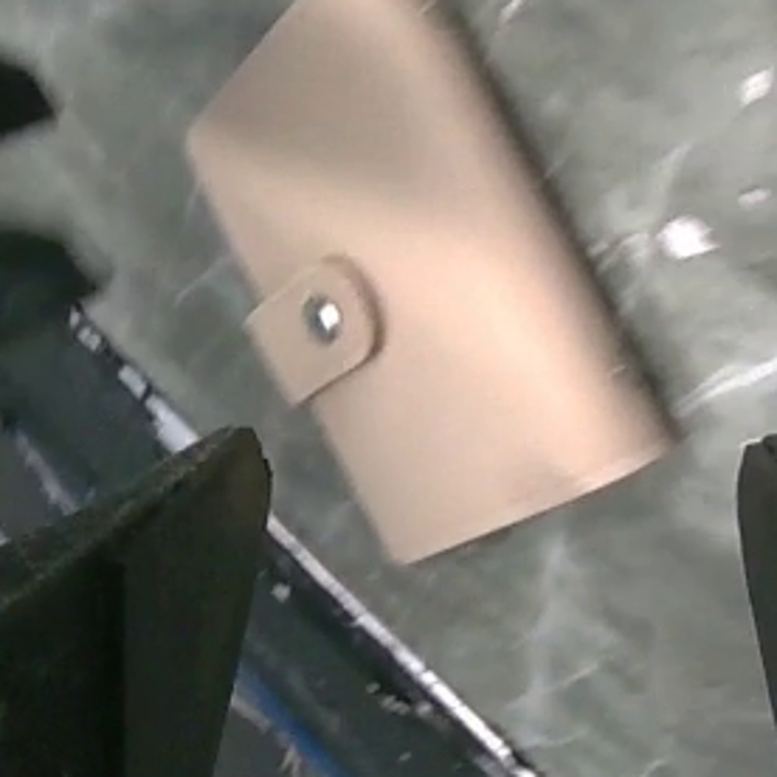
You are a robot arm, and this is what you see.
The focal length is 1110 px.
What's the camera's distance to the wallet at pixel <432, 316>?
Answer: 0.206 meters
